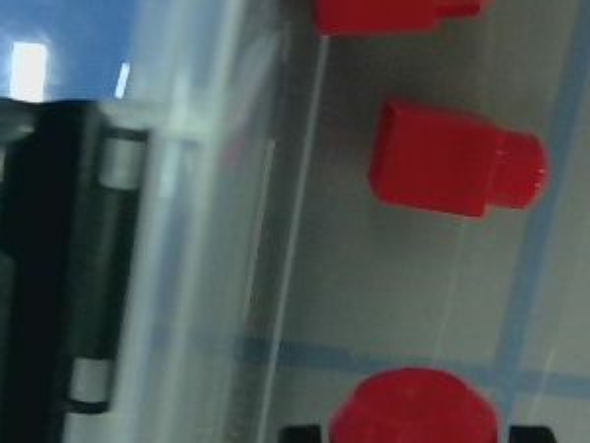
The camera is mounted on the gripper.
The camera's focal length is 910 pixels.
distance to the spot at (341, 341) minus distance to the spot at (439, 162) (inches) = 2.1
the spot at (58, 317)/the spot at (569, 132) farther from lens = spot at (569, 132)
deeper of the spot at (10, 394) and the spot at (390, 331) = spot at (390, 331)
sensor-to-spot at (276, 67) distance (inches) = 12.3
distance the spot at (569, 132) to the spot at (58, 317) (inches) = 8.5
